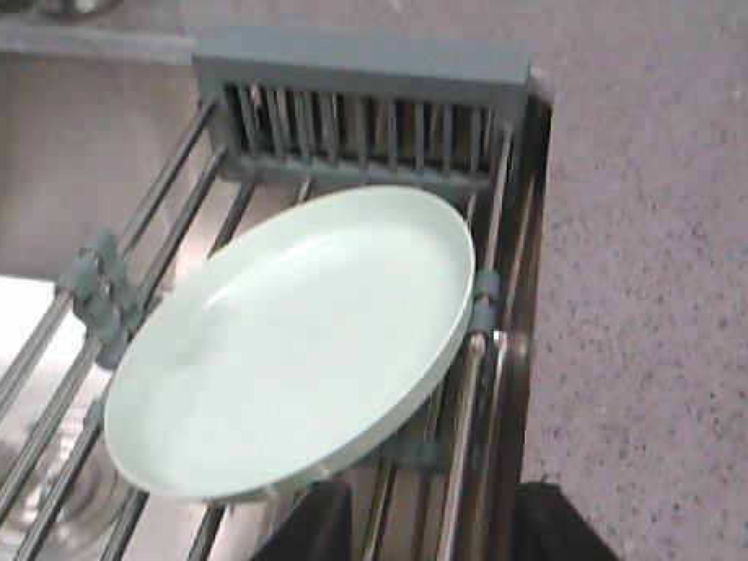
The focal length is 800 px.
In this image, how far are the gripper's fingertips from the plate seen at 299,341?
10.5 inches.
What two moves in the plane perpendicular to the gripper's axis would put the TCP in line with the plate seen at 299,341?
2.4 inches left, 2.7 inches down.
